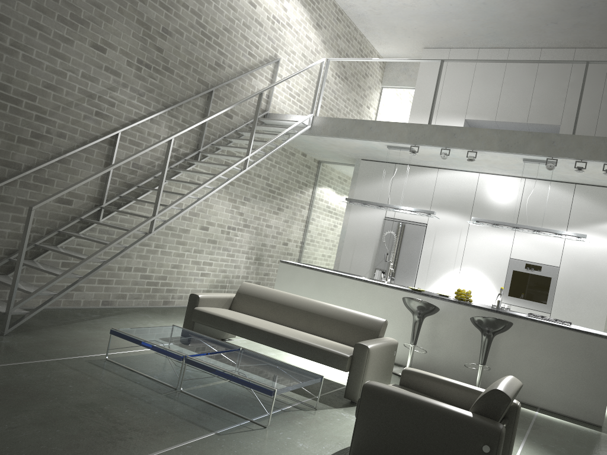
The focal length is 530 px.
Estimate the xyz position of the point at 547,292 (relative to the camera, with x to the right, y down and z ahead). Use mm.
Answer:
(3617, 971, 7795)

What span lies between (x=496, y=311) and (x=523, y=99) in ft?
18.8

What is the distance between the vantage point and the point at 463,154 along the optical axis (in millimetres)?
7491

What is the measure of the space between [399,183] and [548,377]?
4.14 meters

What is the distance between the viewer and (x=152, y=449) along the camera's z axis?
2917mm

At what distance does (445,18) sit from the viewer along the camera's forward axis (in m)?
9.92

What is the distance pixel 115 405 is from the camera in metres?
3.45

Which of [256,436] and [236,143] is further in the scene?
[236,143]

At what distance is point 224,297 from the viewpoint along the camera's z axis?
5917 millimetres

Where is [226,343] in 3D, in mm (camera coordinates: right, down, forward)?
(-699, 1047, 4750)

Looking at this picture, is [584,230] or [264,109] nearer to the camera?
[584,230]

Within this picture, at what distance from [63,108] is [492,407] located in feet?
16.5

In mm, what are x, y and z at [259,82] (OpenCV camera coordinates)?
(-714, -2343, 8498)

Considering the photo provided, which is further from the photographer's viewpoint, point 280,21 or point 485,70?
point 485,70

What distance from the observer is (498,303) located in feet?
22.5

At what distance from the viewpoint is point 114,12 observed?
5945 mm

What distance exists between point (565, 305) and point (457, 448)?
560 centimetres

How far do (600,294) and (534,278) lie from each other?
0.87 m

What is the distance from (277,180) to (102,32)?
4.20 meters

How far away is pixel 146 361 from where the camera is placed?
4610mm

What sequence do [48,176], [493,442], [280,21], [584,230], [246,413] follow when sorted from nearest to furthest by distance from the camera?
[493,442] → [246,413] → [48,176] → [584,230] → [280,21]

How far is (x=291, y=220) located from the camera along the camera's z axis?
10098mm

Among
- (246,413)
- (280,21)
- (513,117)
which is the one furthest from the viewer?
(513,117)
